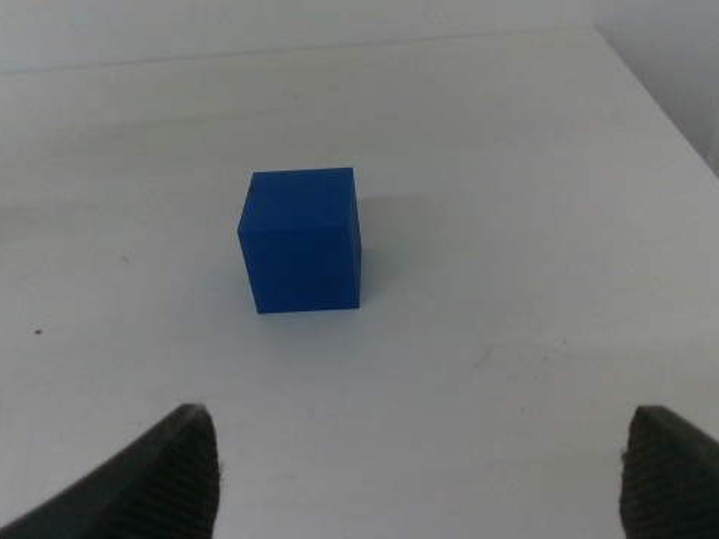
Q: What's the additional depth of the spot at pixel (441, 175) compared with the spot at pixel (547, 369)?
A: 5.2 inches
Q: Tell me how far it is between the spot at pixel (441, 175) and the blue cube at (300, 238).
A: 5.9 inches
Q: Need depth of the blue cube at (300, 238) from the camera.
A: 12.0 inches
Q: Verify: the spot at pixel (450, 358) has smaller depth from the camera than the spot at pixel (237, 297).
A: yes
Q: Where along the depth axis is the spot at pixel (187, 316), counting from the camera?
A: 13.4 inches
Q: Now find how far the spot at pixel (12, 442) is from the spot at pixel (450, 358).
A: 7.4 inches
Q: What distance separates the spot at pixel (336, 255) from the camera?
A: 12.3 inches
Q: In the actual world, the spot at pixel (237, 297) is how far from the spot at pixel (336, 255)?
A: 2.7 inches
